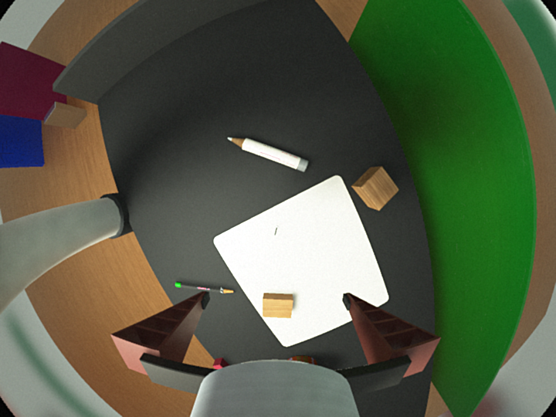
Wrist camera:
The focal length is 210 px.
What's the image-vertical offset of the marker near (271, 153) from the gripper's line in the wrist camera, in centimeters? Reply in plain English.
12.2cm up in the wrist view.
Is the block near (375, 188) right of the gripper or left of it? Reply in plain English.
Looks like right.
Identify the one nearer the gripper fingertips: the pencil near (203, 287) or pixel (304, 200). Reply in plain English.
Pretty sure it's pixel (304, 200).
Hand frame: the block near (277, 305)'s up/down offset from the tool axis, in centimeters? Reply in plain English.
Around 12.2cm down, I think.
